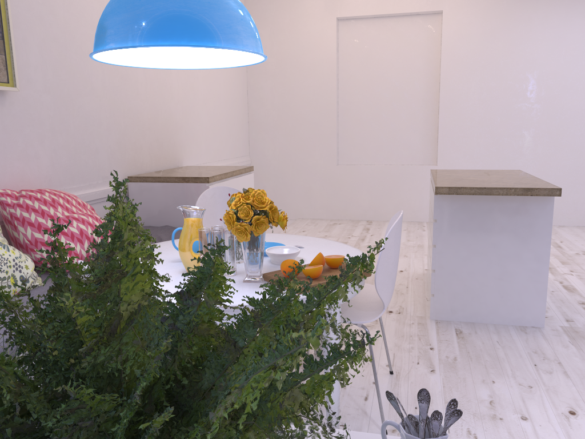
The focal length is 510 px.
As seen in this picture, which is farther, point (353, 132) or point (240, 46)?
point (353, 132)

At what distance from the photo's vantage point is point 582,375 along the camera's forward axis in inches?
95.3

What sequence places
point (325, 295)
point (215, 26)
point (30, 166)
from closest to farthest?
1. point (325, 295)
2. point (215, 26)
3. point (30, 166)

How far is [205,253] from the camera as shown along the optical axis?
1.61ft

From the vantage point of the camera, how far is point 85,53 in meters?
3.35

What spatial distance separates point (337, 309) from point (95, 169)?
234 cm

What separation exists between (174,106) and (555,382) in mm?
3659

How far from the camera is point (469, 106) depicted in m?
5.93

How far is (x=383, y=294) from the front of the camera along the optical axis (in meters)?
2.01

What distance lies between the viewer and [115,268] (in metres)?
0.37

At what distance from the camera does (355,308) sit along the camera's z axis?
7.06 ft

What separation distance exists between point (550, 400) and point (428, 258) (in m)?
1.75

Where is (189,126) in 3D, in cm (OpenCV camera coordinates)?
(-100, -90, 490)

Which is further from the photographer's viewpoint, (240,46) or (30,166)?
(30,166)

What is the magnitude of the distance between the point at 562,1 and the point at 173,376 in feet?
21.1

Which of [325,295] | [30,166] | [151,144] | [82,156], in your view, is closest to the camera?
[325,295]

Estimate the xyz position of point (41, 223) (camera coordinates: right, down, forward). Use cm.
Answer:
(-126, 2, 254)

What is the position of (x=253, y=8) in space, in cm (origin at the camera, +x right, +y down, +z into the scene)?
(-49, -263, 632)

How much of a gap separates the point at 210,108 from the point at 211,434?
5309 millimetres

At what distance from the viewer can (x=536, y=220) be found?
2894mm

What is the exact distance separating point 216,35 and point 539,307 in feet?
8.16

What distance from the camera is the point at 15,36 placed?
9.06 ft

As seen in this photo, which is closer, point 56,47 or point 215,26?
point 215,26
